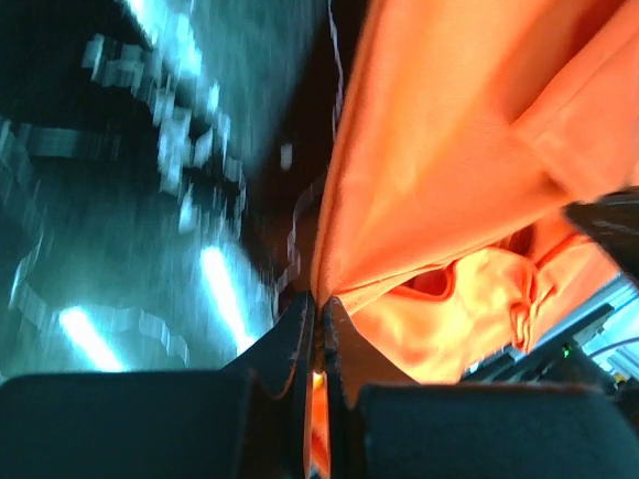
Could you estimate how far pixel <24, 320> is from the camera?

The depth is 12.6 cm.

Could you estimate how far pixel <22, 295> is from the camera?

The depth is 12.1 cm.

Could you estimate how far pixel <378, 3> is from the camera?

The depth is 11.9 cm.

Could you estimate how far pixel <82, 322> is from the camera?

The depth is 13.7 cm.

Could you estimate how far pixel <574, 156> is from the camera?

The depth is 17.6 cm.

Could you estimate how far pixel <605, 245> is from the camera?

The depth is 20.0 cm.

